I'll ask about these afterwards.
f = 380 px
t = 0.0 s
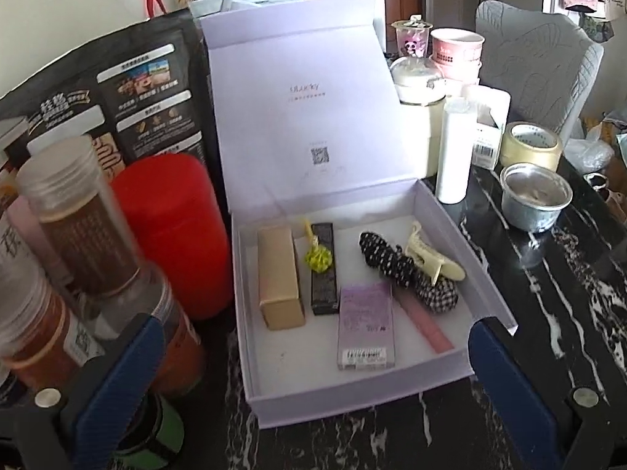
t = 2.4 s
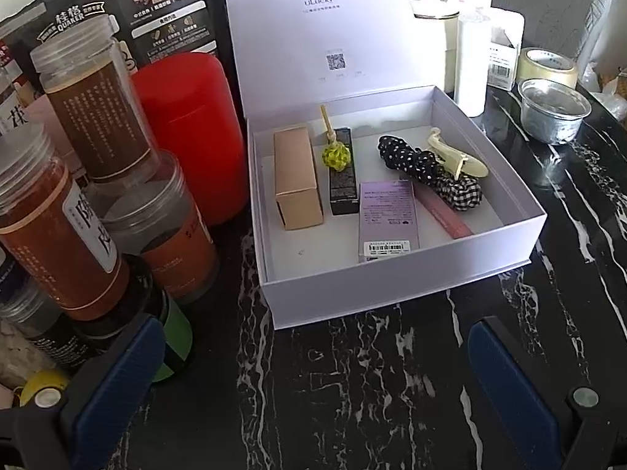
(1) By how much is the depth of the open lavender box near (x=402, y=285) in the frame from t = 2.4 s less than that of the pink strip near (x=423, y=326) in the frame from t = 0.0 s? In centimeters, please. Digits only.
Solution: 5.9
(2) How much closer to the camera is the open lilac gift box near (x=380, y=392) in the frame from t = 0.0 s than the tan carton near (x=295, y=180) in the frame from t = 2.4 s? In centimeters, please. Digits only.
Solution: 5.2
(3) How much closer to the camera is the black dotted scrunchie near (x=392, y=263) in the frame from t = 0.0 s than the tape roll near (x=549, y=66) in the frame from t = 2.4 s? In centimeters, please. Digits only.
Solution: 12.2
